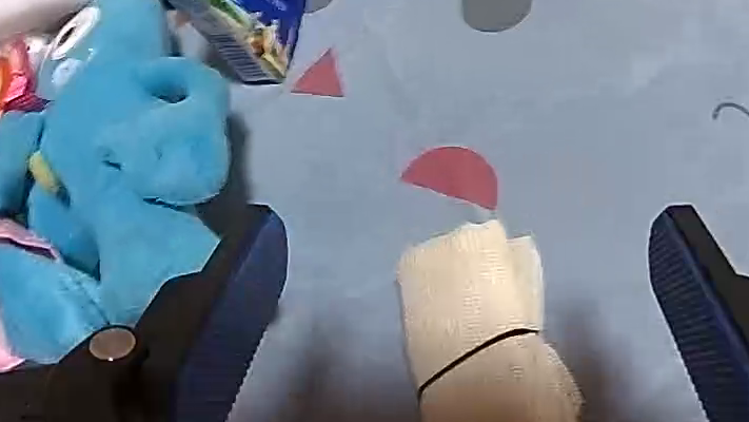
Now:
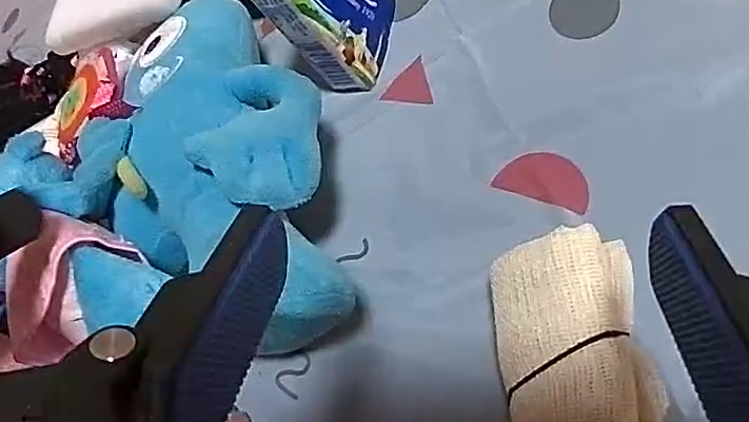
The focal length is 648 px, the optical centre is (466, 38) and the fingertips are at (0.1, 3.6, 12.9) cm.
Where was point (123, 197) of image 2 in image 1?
[36, 193]
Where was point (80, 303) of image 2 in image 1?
out of view
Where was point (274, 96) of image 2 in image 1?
[184, 89]
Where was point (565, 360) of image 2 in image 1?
[475, 357]
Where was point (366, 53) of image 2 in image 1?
[276, 45]
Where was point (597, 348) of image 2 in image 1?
[506, 345]
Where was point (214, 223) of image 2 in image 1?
[125, 218]
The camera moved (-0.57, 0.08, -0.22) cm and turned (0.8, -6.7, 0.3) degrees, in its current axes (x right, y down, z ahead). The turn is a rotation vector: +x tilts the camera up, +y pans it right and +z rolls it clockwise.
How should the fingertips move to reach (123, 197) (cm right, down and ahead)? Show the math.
Same point in image 1: (36, 193)
Lens distortion: too large to triangulate
Depth by eye ≈ 22.8 cm
Right of the camera ≈ -13.7 cm
Down from the camera ≈ 6.4 cm
Offset = (right, down, depth) - fingertips = (-13.7, 6.4, 22.8) - (0.1, 3.6, 12.9) = (-13.8, 2.8, 9.9) cm
Between the fingers? no
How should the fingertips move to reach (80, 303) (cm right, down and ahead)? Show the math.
Same point in image 1: out of view, so can't triangulate
Depth by eye ≈ 18.8 cm
Right of the camera ≈ -13.8 cm
Down from the camera ≈ 9.5 cm
Offset = (right, down, depth) - fingertips = (-13.8, 9.5, 18.8) - (0.1, 3.6, 12.9) = (-13.9, 5.9, 5.9) cm
Between the fingers? no
